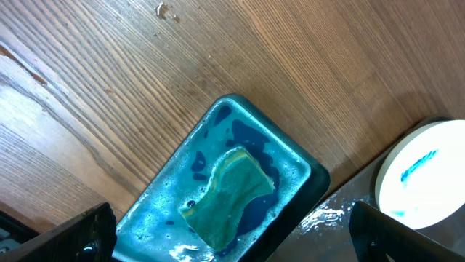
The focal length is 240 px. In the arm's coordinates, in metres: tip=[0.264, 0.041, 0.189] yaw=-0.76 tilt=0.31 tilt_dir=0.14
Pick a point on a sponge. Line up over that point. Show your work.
Sponge: pixel (241, 183)
Where the gripper would land: (199, 125)
Gap right in the picture ≈ 0.050 m
Gap up in the picture ≈ -0.073 m
Picture right, in the arm's axes = (cos(yaw), sin(yaw)) = (cos(-0.76), sin(-0.76)) = (0.725, -0.689)
Picture up, in the arm's axes = (-sin(yaw), cos(yaw)) = (0.689, 0.725)
Move = gap right × picture right + gap up × picture up = 0.050 × (0.725, -0.689) + (-0.073) × (0.689, 0.725) = (-0.014, -0.087) m
New position = tip + move = (0.264, 0.041) + (-0.014, -0.087) = (0.250, -0.046) m
Distance to move = √((-0.014)² + (-0.087)²) = 0.088 m
Already lined up (within 0.02 m)? 0.088 ≥ 0.02, so no
